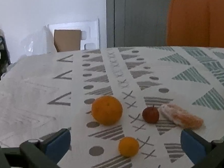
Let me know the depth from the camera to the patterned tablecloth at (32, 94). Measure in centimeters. ~31.6 cm.
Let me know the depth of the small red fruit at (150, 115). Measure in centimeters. ~26.2 cm.
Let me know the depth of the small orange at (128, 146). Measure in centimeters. ~21.1 cm.
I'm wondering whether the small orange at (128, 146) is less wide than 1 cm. No.
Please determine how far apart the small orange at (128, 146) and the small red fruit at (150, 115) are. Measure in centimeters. ~6.7 cm.
